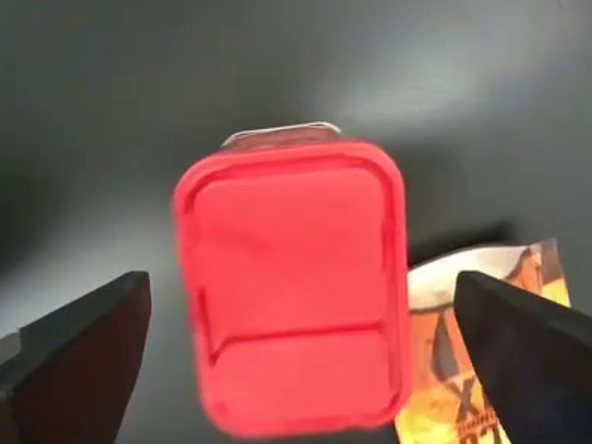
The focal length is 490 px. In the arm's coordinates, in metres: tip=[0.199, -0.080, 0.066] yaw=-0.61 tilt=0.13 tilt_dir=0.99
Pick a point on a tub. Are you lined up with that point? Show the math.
Tub: pixel (290, 284)
Where the gripper would land: (305, 290)
Offset right in the picture ≈ -0.004 m
Offset up in the picture ≈ 0.004 m
Picture right, in the arm's axes = (cos(yaw), sin(yaw)) = (cos(-0.61), sin(-0.61)) = (0.820, -0.573)
Picture up, in the arm's axes = (-sin(yaw), cos(yaw)) = (0.573, 0.820)
Move = offset right · picture right + offset up · picture up = -0.004 · (0.820, -0.573) + 0.004 · (0.573, 0.820) = (-0.001, 0.006) m
Goal = tip + move = (0.199, -0.080) + (-0.001, 0.006) = (0.198, -0.074) m
Length of the move = √((-0.001)² + 0.006²) = 0.006 m
Lined up (within 0.02 m)? 0.006 < 0.02, so yes
